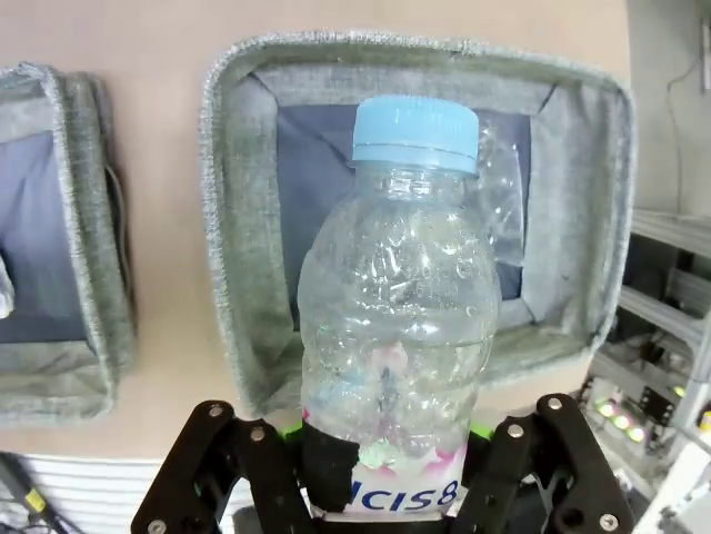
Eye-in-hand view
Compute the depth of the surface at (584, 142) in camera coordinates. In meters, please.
0.282 meters
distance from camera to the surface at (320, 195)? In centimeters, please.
26.9 centimeters
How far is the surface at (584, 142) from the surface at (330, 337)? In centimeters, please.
29.4 centimeters
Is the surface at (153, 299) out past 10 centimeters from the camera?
yes
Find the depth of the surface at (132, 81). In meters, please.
0.219 meters
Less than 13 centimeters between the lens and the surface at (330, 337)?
yes
